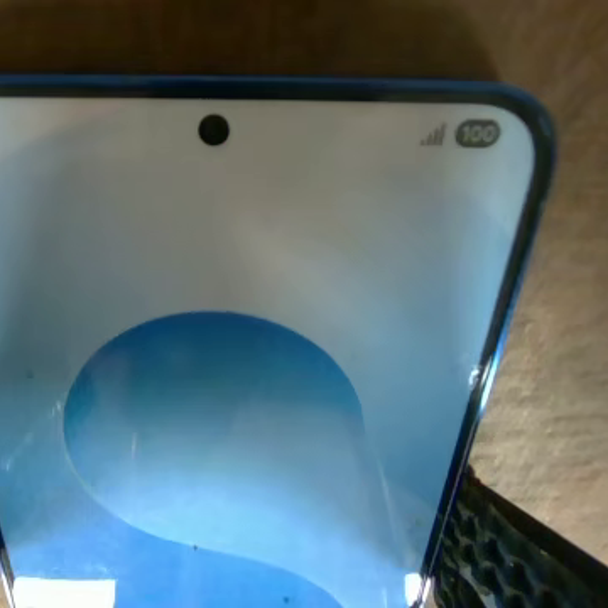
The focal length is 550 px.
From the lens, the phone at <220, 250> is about 67mm away.
